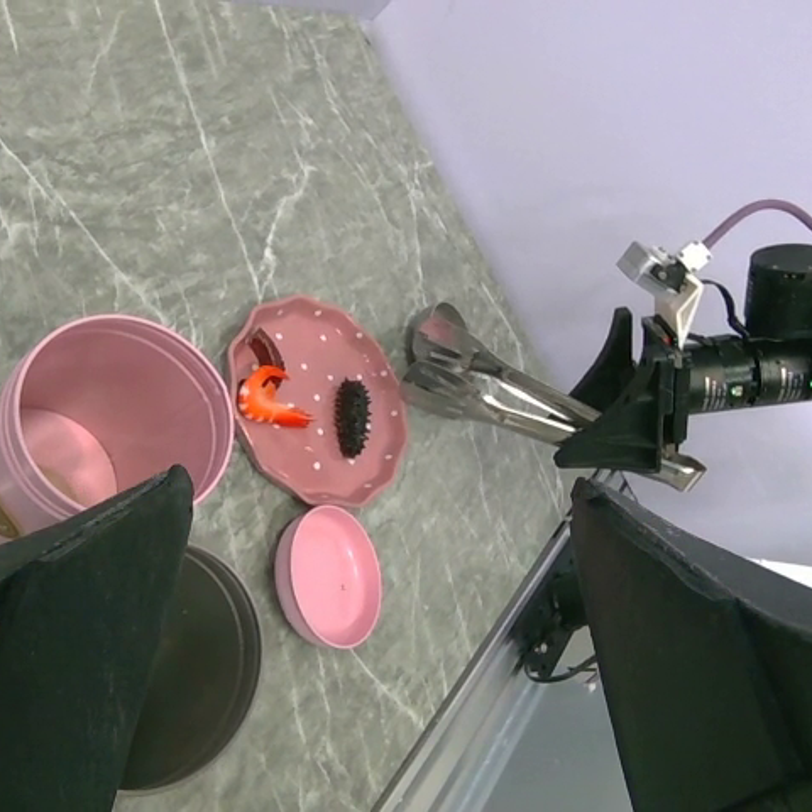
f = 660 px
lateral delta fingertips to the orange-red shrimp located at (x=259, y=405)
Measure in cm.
left: 11.4 cm
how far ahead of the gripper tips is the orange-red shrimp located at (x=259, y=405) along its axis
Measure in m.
0.257 m
